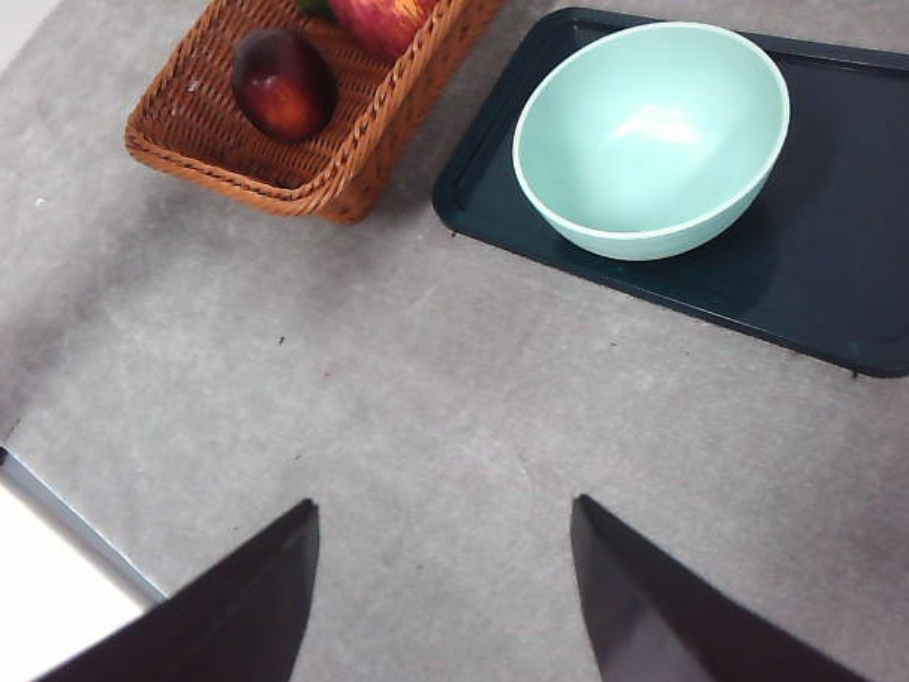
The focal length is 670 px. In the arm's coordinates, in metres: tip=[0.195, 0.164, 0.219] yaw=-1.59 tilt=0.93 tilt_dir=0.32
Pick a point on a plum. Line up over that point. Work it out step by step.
Plum: pixel (283, 83)
Where the gripper would land: (628, 633)
Offset right in the picture ≈ -0.155 m
Offset up in the picture ≈ 0.307 m
Picture right, in the arm's axes = (cos(yaw), sin(yaw)) = (cos(-1.59), sin(-1.59)) = (-0.019, -1.000)
Picture up, in the arm's axes = (-sin(yaw), cos(yaw)) = (1.000, -0.019)
Move = offset right * picture right + offset up * picture up = -0.155 * (-0.019, -1.000) + 0.307 * (1.000, -0.019) = (0.310, 0.149) m
Target = tip + move = (0.195, 0.164) + (0.310, 0.149) = (0.505, 0.313) m
Distance to move = sqrt(0.310^2 + 0.149^2) = 0.344 m
Lined up to begin with (within 0.02 m)? 0.344 >= 0.02, so no
